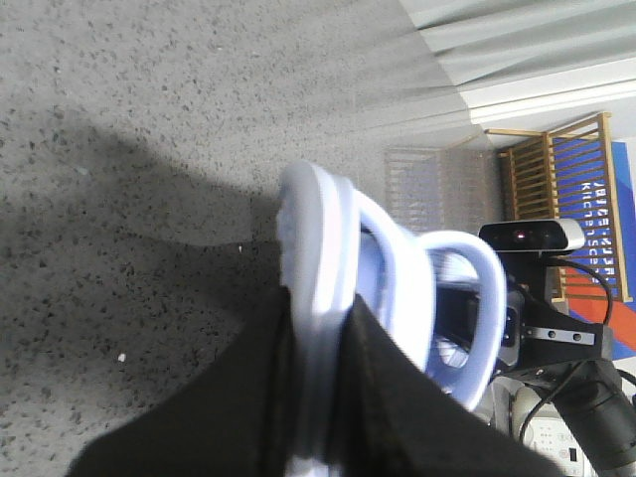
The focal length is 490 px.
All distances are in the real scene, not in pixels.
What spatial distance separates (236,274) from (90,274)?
0.089 meters

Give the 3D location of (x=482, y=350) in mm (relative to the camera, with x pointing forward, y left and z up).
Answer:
(227, -76, -62)

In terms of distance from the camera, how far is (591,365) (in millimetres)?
415

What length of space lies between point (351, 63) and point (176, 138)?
0.265m

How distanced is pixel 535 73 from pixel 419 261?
2.841 ft

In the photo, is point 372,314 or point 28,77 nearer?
point 372,314

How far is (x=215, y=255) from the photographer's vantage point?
24.4 cm

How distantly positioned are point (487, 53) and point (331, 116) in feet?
1.661

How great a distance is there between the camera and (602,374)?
414 mm

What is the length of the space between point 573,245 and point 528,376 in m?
0.105

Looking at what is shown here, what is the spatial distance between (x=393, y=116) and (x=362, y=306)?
475 mm

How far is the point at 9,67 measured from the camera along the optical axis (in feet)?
0.525

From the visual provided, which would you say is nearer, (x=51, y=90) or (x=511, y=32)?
(x=51, y=90)

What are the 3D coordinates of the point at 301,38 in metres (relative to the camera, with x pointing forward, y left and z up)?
(0.361, 0.013, 0.131)

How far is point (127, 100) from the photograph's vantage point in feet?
0.670

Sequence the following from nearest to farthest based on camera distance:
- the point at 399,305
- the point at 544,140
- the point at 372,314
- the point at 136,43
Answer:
the point at 372,314 < the point at 399,305 < the point at 136,43 < the point at 544,140

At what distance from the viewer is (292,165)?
5.39 inches

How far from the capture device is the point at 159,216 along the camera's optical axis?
21.3cm

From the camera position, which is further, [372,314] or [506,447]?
[372,314]

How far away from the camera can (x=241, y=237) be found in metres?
0.268

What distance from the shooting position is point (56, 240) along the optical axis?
0.554 feet

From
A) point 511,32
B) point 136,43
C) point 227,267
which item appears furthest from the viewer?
point 511,32

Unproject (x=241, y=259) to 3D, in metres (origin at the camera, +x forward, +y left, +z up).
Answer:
(0.266, 0.042, -0.024)
